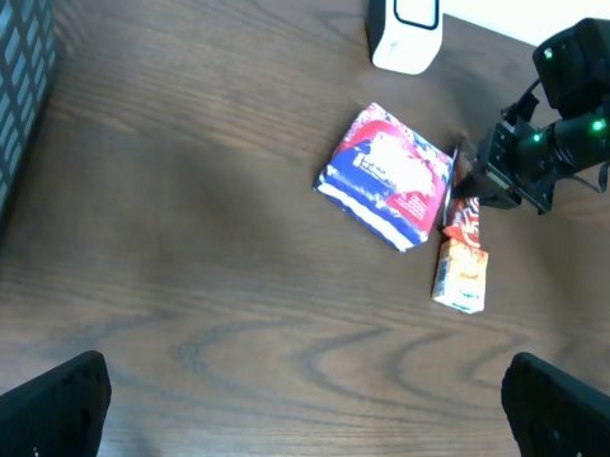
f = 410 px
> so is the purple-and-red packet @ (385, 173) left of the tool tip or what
No
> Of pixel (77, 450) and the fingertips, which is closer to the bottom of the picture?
Pixel (77, 450)
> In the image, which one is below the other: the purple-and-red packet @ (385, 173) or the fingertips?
The fingertips
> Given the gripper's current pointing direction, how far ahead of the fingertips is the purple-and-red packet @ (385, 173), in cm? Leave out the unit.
37.4
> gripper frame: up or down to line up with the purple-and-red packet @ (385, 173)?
down
